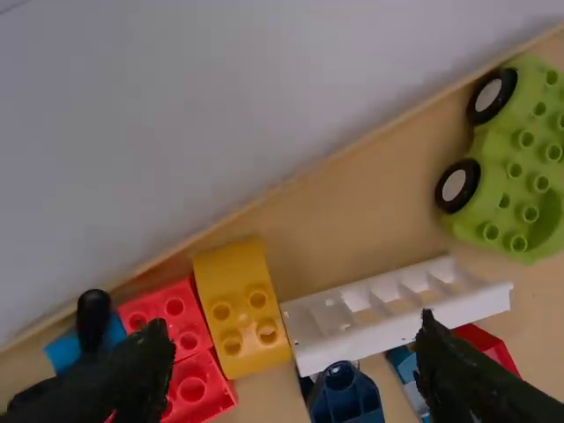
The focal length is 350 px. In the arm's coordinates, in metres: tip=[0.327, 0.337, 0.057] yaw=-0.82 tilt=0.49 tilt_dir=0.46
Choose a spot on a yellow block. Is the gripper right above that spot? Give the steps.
Yellow block: pixel (235, 291)
Where the gripper would land: (271, 294)
Gap right in the image ≈ -0.016 m
Gap up in the image ≈ 0.002 m
Image right, in the arm's axes = (cos(yaw), sin(yaw)) = (cos(-0.82), sin(-0.82)) = (0.682, -0.731)
Image up, in the arm's axes = (-sin(yaw), cos(yaw)) = (0.731, 0.682)
Move = gap right × image right + gap up × image up = -0.016 × (0.682, -0.731) + 0.002 × (0.731, 0.682) = (-0.009, 0.013) m
Target = tip + move = (0.327, 0.337) + (-0.009, 0.013) = (0.318, 0.350) m
Distance to move = √((-0.009)² + 0.013²) = 0.016 m
Lined up (within 0.02 m)? 0.016 < 0.02, so yes
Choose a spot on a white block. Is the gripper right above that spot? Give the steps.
White block: pixel (326, 328)
Where the gripper would land: (271, 294)
Gap right in the image ≈ 0.022 m
Gap up in the image ≈ -0.014 m
Image right, in the arm's axes = (cos(yaw), sin(yaw)) = (cos(-0.82), sin(-0.82)) = (0.682, -0.731)
Image up, in the arm's axes = (-sin(yaw), cos(yaw)) = (0.731, 0.682)
Move = gap right × image right + gap up × image up = 0.022 × (0.682, -0.731) + (-0.014) × (0.731, 0.682) = (0.005, -0.026) m
Target = tip + move = (0.327, 0.337) + (0.005, -0.026) = (0.332, 0.311) m
Distance to move = √(0.005² + (-0.026)²) = 0.026 m
Lined up (within 0.02 m)? 0.026 ≥ 0.02, so no
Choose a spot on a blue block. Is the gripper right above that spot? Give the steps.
Blue block: pixel (344, 396)
Where the gripper would land: (271, 294)
Gap right in the image ≈ 0.030 m
Gap up in the image ≈ -0.043 m
Image right, in the arm's axes = (cos(yaw), sin(yaw)) = (cos(-0.82), sin(-0.82)) = (0.682, -0.731)
Image up, in the arm's axes = (-sin(yaw), cos(yaw)) = (0.731, 0.682)
Move = gap right × image right + gap up × image up = 0.030 × (0.682, -0.731) + (-0.043) × (0.731, 0.682) = (-0.011, -0.051) m
Target = tip + move = (0.327, 0.337) + (-0.011, -0.051) = (0.316, 0.286) m
Distance to move = √((-0.011)² + (-0.051)²) = 0.052 m
Lined up (within 0.02 m)? 0.052 ≥ 0.02, so no
